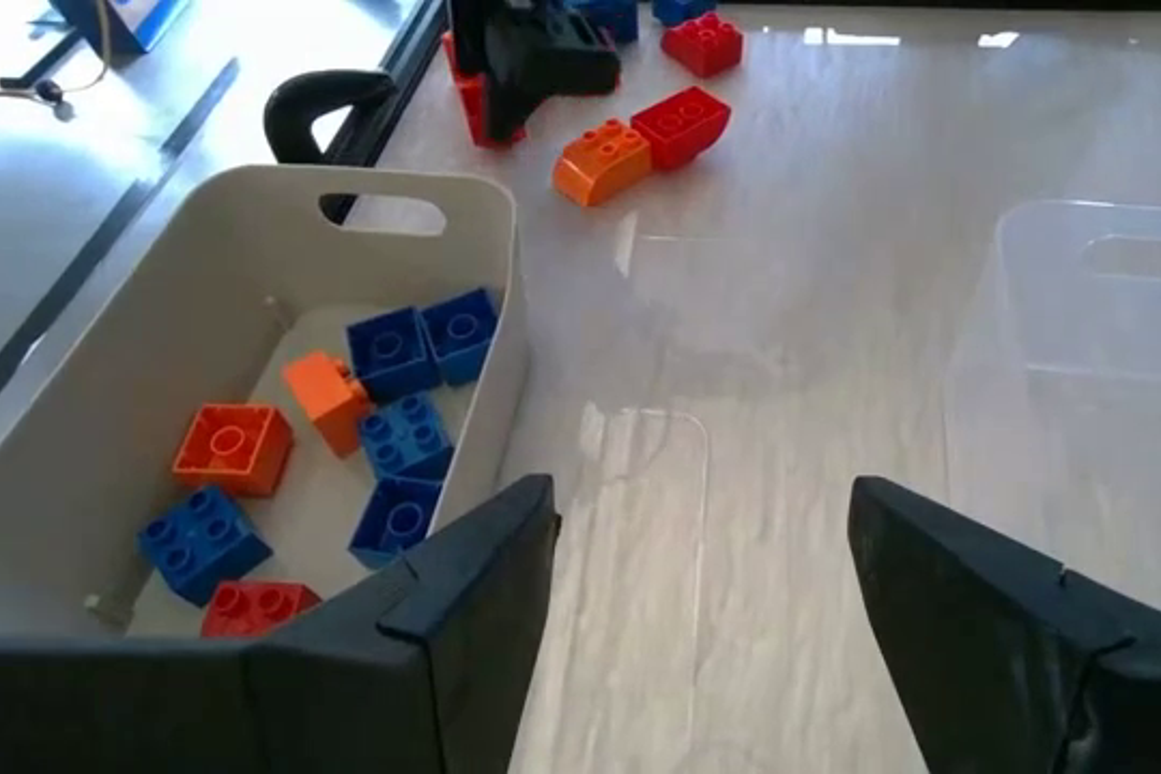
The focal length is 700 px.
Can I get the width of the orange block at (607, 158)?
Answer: about 3.8 cm
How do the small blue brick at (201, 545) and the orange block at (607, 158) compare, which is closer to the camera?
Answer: the small blue brick
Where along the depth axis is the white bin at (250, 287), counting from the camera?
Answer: about 31.2 cm
